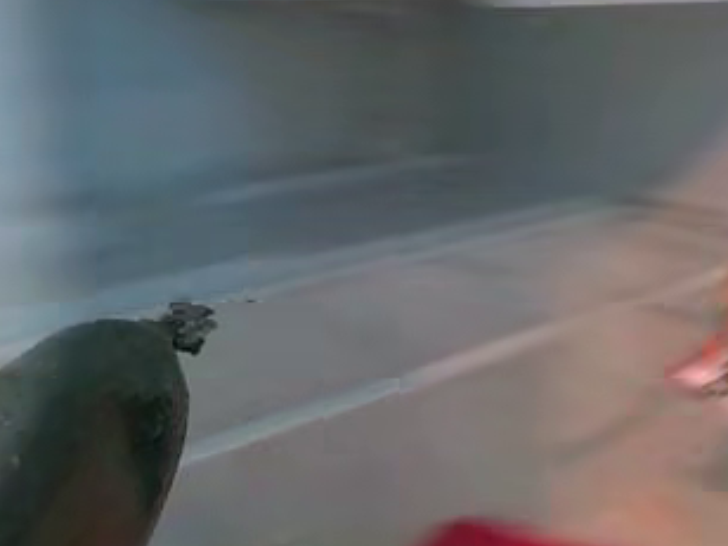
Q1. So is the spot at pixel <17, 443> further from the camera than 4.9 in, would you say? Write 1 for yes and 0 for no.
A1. 0

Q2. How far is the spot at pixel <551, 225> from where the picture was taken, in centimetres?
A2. About 42.8 cm.

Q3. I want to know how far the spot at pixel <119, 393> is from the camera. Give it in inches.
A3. Somewhere near 3.2 in.

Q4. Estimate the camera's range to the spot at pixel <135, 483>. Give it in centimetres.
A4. It's 8.7 cm away.

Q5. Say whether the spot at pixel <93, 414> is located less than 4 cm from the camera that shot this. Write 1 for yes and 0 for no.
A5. 0

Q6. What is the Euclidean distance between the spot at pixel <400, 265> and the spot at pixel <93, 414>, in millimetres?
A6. It comes to 308 mm.

